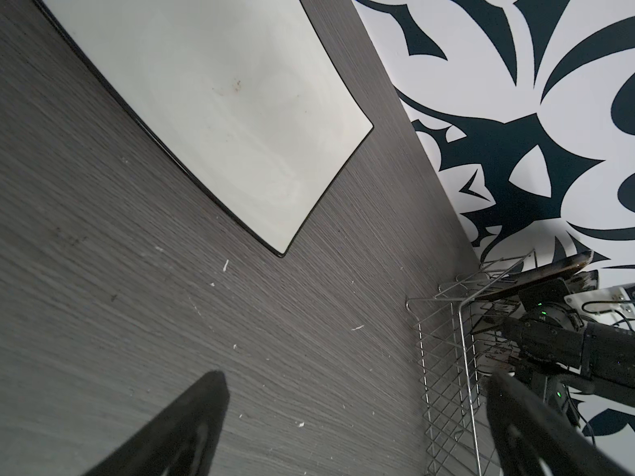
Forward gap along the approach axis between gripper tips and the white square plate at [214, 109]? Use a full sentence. The white square plate at [214, 109] lies ahead of the gripper tips, along the gripper axis, by 19.3 centimetres.
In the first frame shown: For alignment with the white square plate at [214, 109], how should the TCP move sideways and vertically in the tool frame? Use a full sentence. Aiming the tool tip at the white square plate at [214, 109] without moving forward requires 11.6 centimetres left and 7.2 centimetres up.
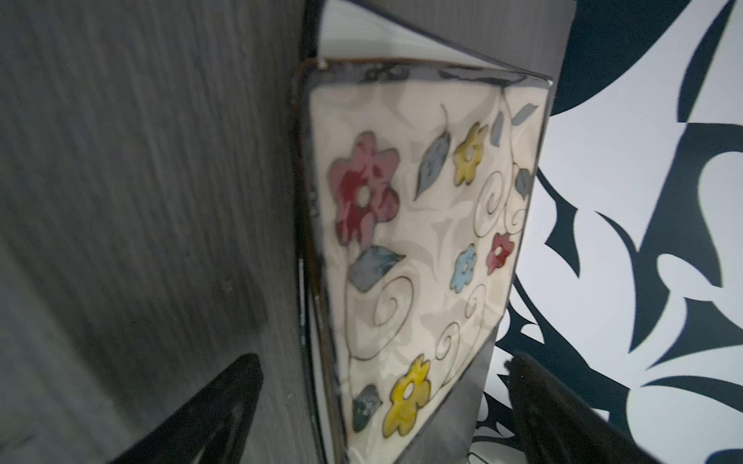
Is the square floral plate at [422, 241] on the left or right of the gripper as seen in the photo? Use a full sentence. Aligning the TCP with the square floral plate at [422, 241] requires a shift to the right.
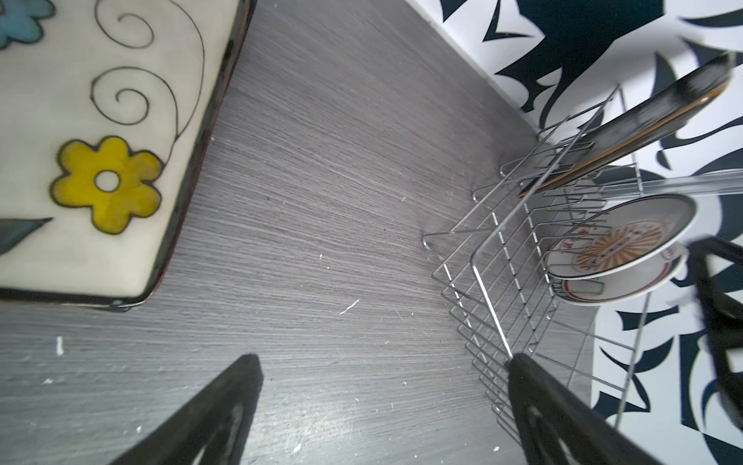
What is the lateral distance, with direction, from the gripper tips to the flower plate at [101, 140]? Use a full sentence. I need to move sideways to line up with the flower plate at [101, 140], and the move is 15.7 centimetres left.
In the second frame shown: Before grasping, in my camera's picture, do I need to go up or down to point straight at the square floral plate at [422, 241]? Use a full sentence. In the gripper's camera frame, the direction toward the square floral plate at [422, 241] is up.
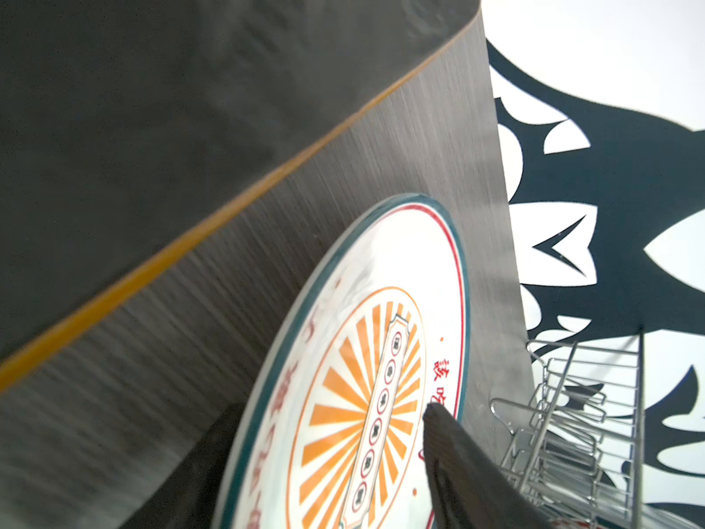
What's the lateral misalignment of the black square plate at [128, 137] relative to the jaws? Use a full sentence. The lateral shift required before the jaws line up with the black square plate at [128, 137] is 3.1 centimetres left.
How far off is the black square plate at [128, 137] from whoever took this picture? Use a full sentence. Along the camera's viewing axis, the black square plate at [128, 137] is 4.6 centimetres out.
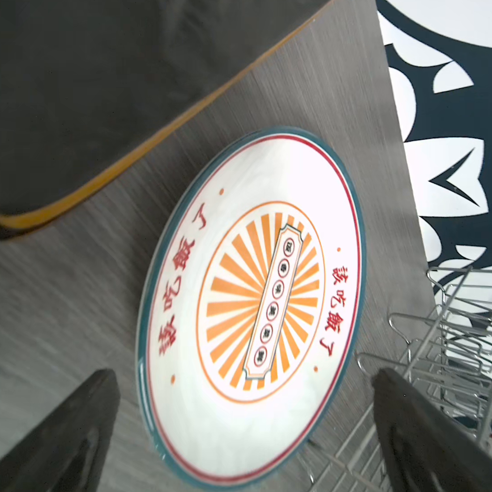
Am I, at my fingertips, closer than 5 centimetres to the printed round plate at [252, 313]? Nope
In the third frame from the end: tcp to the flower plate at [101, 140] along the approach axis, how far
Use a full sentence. In the gripper's forward direction, the gap from the tips to the flower plate at [101, 140] measures 9.1 centimetres.
